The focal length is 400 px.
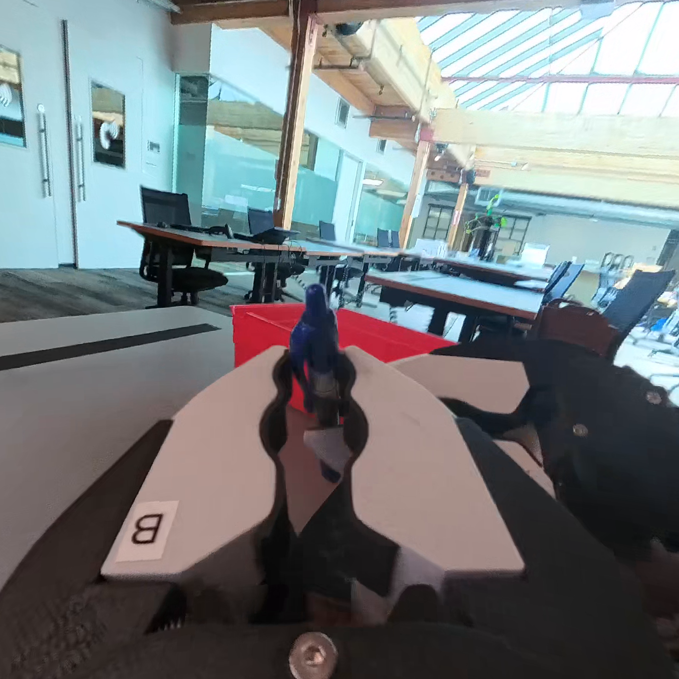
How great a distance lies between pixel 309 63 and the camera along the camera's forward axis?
4.680m

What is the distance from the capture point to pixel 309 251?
11.408 ft

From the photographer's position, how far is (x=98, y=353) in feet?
1.845

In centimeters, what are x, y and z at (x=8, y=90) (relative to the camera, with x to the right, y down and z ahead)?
(-313.5, -228.1, 388.4)

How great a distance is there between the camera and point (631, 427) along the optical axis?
0.531 feet

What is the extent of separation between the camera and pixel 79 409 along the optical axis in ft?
1.333

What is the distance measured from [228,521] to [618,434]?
157 millimetres

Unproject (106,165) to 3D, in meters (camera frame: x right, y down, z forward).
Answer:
(-2.770, -1.980, 4.831)

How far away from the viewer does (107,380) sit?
1.597 feet

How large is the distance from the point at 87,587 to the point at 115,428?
0.384 metres

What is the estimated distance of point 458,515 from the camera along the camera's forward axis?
0.070m

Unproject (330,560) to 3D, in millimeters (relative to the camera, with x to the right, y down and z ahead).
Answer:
(-8, 146, 249)

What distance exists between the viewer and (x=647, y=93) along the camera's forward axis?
534.6 cm

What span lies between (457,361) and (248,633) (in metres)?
0.142

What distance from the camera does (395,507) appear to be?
7.1cm
